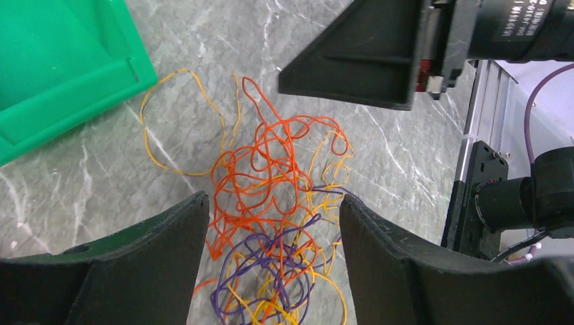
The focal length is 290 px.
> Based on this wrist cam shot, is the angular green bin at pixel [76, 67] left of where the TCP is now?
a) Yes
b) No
a
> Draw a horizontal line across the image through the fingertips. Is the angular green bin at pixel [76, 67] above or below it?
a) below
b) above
b
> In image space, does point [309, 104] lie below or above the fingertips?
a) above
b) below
a
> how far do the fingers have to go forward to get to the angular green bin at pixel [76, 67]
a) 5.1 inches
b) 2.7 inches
a
